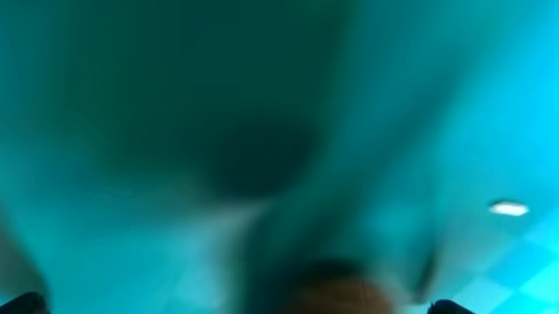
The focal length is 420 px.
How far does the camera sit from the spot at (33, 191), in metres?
0.077
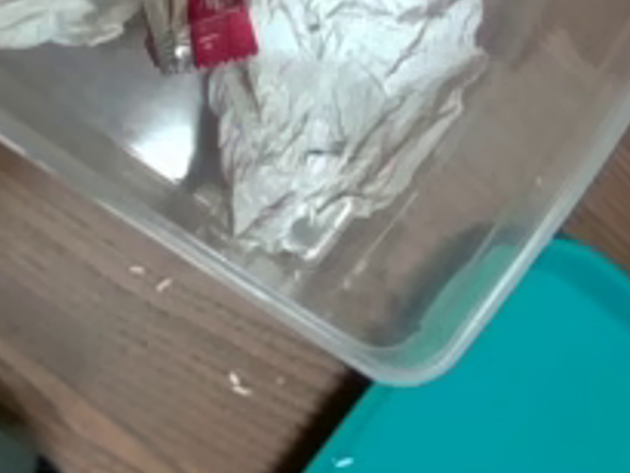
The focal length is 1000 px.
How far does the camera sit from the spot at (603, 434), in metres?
0.431
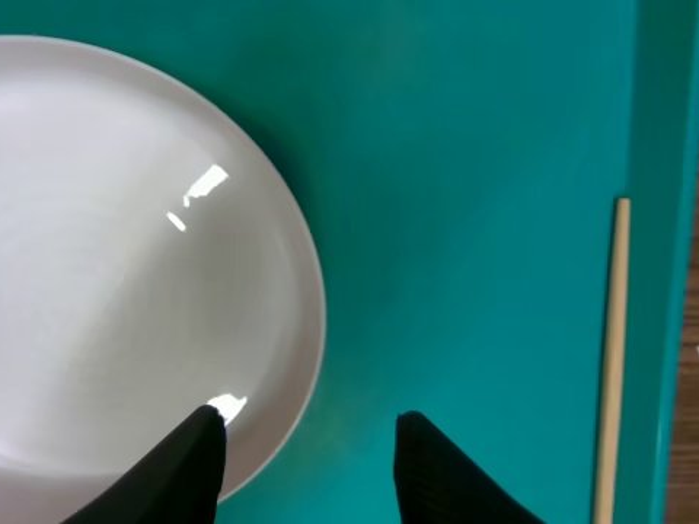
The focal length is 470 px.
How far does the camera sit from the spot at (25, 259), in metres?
0.172
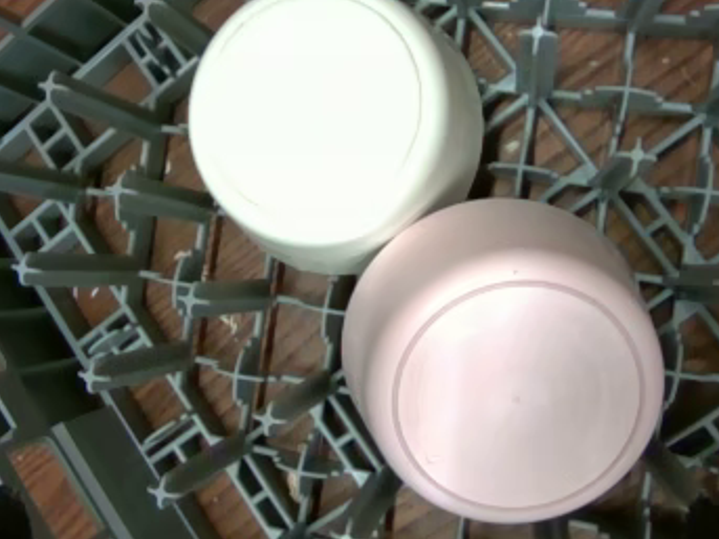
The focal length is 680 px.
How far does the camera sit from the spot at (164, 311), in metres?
0.355
